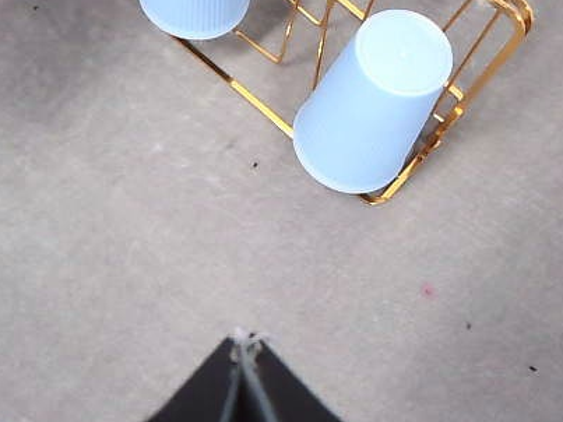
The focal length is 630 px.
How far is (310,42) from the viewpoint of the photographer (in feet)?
1.715

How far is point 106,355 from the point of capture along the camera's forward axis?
1.360 feet

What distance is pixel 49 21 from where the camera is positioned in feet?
1.610

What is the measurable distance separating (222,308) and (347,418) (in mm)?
113

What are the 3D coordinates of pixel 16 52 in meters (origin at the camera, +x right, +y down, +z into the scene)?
(-0.203, -0.121, 0.477)

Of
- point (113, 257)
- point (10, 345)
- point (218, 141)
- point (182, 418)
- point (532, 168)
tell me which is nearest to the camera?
point (182, 418)

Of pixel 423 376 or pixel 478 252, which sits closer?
pixel 423 376

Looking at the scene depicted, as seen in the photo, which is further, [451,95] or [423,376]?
[451,95]

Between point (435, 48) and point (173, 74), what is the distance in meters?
0.217

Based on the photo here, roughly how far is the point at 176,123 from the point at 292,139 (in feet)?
0.293

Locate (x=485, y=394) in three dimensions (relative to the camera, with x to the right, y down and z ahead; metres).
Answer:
(0.142, 0.129, 0.447)

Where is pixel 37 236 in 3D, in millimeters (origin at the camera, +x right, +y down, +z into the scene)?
(-171, 18, 433)

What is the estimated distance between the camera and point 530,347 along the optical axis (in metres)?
0.463

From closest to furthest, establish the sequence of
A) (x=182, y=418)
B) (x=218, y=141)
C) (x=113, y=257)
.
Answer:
(x=182, y=418), (x=113, y=257), (x=218, y=141)

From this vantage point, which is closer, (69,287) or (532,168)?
(69,287)

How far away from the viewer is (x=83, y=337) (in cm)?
41.6

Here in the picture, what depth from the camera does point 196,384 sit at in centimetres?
10.3

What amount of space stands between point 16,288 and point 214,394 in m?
0.362

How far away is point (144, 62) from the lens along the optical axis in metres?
0.493

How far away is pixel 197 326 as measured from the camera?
0.431 m

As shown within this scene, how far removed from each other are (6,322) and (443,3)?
43.5 cm

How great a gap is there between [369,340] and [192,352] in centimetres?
12.5

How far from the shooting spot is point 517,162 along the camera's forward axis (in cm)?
51.4
